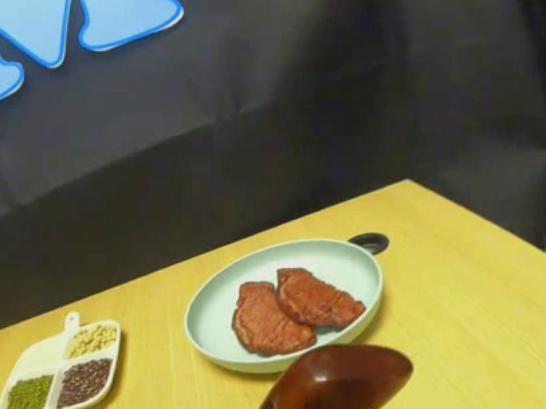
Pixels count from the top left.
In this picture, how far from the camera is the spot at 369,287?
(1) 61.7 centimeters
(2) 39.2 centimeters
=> (2) 39.2 centimeters
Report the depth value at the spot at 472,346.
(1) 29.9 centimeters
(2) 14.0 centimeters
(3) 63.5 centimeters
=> (1) 29.9 centimeters
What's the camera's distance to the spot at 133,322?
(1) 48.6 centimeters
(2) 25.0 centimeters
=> (1) 48.6 centimeters
